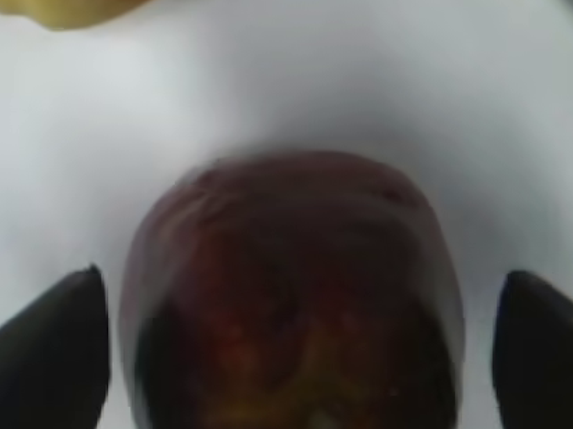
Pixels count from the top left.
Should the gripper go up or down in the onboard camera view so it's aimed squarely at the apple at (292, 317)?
up
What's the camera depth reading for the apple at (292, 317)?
9.2 cm
